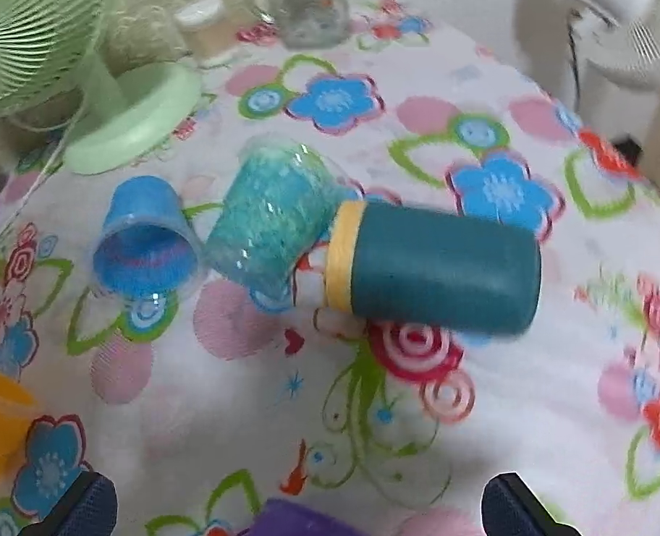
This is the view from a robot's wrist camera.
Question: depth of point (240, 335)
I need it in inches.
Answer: About 10.7 in.

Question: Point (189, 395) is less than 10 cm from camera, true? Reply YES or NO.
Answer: NO.

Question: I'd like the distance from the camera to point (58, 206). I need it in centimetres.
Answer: About 39.0 cm.

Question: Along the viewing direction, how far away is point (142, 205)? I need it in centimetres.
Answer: About 26.4 cm.

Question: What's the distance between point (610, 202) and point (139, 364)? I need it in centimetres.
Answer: About 35.4 cm.

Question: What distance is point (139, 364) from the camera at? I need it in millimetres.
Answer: About 273 mm.

